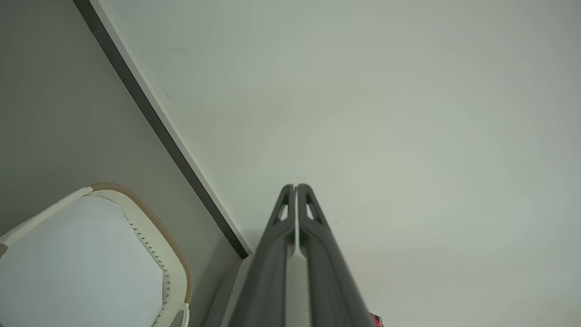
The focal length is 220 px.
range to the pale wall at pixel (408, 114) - 0.553 m
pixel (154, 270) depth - 0.445 m
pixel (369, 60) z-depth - 0.497 m
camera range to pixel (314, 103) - 0.559 m
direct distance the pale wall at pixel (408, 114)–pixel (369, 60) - 0.168 m
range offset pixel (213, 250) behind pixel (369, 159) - 0.146 m
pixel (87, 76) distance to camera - 0.482 m
